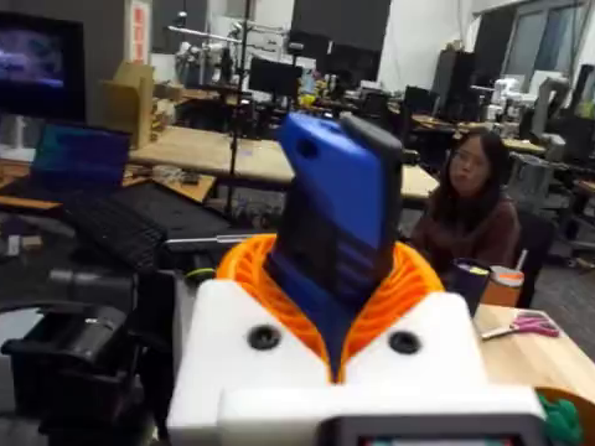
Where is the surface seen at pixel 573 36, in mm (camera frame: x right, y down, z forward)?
(3070, -2083, 4830)

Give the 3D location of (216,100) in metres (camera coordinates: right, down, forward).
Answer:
(-0.786, -1.194, 4.465)

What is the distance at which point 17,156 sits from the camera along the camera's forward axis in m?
1.907

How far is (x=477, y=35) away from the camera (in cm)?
605.6

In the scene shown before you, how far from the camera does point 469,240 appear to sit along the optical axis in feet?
4.899

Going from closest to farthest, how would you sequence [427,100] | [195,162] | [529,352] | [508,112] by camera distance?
[529,352] → [195,162] → [508,112] → [427,100]

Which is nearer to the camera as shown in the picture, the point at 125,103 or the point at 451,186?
the point at 451,186

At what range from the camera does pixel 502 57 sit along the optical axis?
5.786 metres

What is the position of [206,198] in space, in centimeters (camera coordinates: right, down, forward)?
(-35.9, -9.6, 182.3)

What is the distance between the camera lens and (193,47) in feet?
17.725

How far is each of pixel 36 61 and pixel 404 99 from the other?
4.568 m

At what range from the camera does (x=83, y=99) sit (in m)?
1.916

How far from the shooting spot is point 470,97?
552.3 cm

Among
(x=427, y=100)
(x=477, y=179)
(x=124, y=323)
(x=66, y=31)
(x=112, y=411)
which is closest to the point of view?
(x=112, y=411)

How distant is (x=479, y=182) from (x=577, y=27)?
464.4 cm

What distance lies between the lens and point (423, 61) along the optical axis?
6204mm

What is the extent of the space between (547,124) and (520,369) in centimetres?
346.2

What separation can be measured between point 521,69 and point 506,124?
2007 mm

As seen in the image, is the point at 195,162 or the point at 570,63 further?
the point at 570,63

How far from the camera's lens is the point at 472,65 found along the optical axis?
5.707 meters

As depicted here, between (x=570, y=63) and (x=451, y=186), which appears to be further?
(x=570, y=63)

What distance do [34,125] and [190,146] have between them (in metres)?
0.787

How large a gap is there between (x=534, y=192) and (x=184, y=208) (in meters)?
2.961
